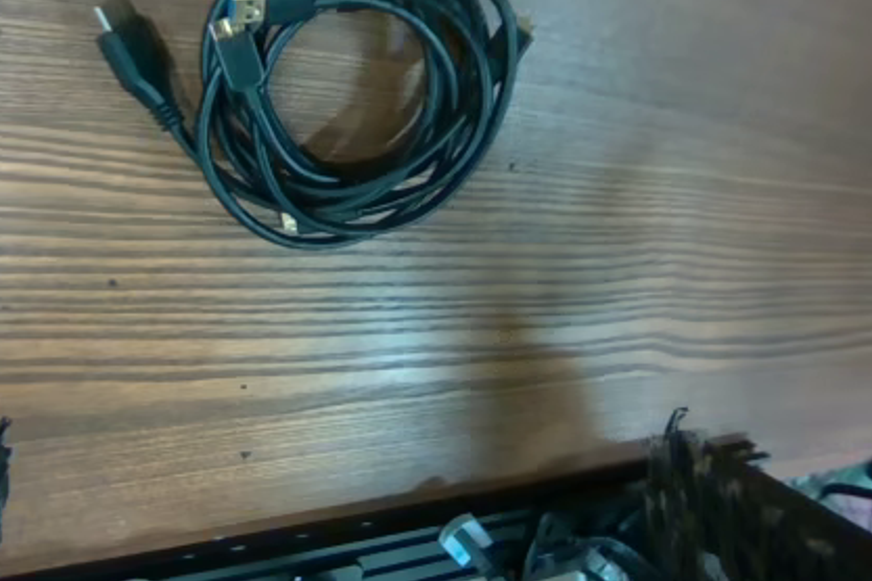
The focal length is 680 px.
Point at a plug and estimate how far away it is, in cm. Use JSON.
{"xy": [130, 40], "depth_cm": 24.5}
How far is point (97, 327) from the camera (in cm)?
30.0
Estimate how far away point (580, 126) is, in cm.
35.9
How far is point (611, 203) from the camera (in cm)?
39.1
